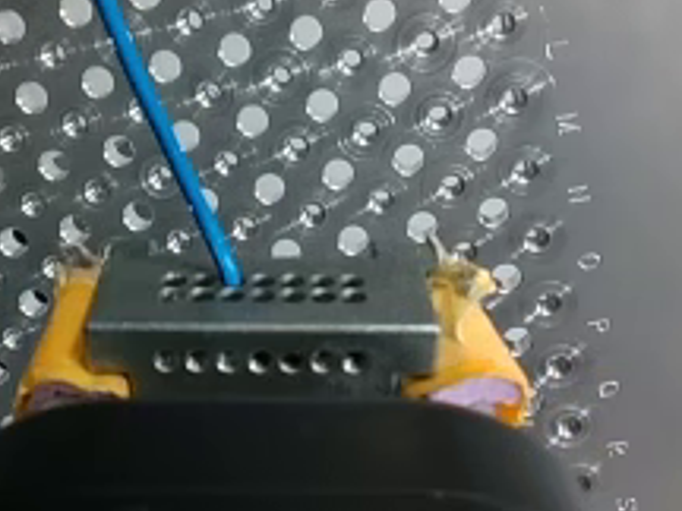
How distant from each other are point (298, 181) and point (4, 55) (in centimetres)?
9.0

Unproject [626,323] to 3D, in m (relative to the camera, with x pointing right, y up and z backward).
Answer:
(0.082, -0.020, -0.283)

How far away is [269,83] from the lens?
26.2cm

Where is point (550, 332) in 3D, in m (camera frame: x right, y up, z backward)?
(0.061, -0.023, -0.284)

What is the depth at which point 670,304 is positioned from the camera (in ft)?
0.921

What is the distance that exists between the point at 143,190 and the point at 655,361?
6.20 inches

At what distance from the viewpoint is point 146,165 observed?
27.1 cm

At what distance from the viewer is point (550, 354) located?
0.286 meters

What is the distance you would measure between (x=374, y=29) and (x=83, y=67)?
0.082 meters

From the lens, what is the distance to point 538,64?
26.0cm

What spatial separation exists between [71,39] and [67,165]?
36mm

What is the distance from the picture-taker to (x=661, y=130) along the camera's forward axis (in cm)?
26.8

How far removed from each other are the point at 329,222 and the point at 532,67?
6.9 cm

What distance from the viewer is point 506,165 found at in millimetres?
268

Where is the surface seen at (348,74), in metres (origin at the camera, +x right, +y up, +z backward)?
(0.002, 0.050, -0.261)

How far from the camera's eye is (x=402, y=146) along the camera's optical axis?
26.6 centimetres

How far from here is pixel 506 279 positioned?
0.279 metres

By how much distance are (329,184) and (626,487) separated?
13.2cm
